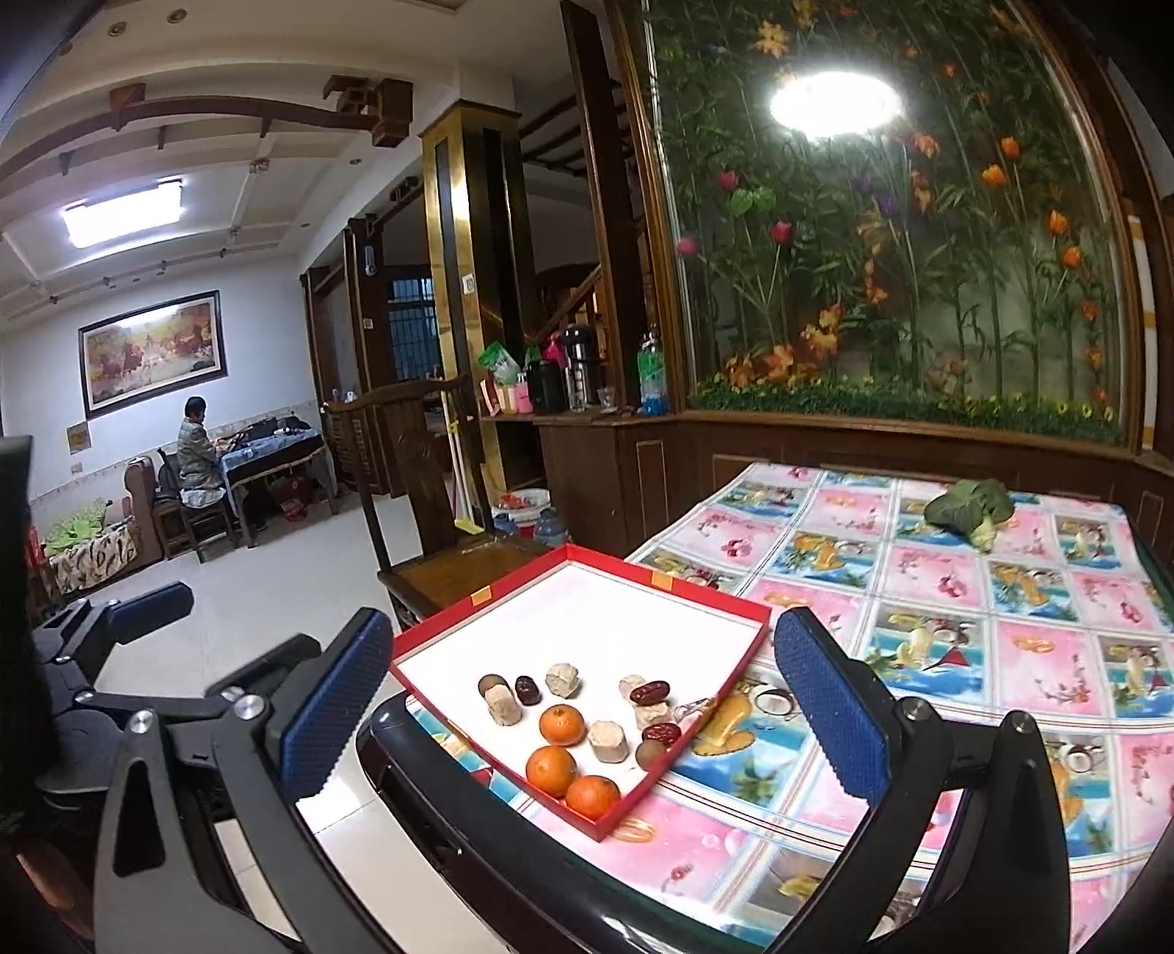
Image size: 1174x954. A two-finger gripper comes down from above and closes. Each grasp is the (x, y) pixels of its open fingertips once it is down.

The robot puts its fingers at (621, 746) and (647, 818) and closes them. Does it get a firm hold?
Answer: No

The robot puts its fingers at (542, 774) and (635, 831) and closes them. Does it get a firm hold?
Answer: No

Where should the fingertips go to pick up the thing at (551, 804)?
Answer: [[610, 690], [707, 737]]

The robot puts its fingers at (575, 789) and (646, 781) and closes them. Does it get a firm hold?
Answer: No

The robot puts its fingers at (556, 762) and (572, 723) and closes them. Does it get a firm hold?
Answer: No

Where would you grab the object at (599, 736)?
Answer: [[575, 751], [642, 746]]

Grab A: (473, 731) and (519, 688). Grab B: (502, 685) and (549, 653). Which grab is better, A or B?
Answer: A

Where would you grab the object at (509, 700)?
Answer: [[477, 732], [528, 693]]

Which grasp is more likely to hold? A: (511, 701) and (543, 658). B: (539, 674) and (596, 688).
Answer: B

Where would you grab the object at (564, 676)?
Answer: [[535, 689], [591, 682]]

